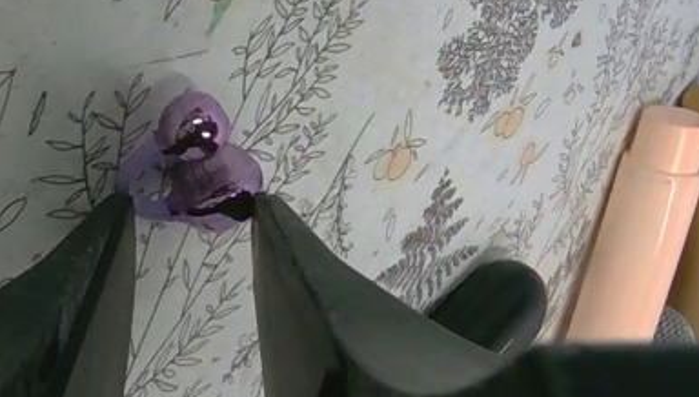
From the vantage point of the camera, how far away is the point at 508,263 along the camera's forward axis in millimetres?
295

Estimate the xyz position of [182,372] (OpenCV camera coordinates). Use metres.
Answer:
(-0.040, 0.041, 0.189)

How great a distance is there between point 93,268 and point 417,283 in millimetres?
175

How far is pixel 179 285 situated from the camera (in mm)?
173

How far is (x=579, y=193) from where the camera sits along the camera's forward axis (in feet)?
1.132

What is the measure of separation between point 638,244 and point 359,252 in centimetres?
17.9

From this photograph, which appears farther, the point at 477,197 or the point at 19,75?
the point at 477,197

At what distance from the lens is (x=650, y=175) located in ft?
1.144

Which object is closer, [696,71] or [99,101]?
[99,101]

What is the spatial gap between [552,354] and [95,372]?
2.80 inches

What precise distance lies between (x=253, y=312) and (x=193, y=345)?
0.019 metres

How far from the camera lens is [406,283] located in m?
0.260

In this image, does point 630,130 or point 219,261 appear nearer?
point 219,261

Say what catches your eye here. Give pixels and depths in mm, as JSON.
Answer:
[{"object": "loose purple earbud", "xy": [195, 172], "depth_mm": 140}]

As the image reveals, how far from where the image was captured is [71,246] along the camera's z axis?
10.9 centimetres

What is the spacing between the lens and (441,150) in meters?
0.237

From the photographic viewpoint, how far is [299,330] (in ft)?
0.282

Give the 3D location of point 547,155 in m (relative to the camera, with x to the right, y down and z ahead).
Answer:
(0.068, -0.016, 0.299)
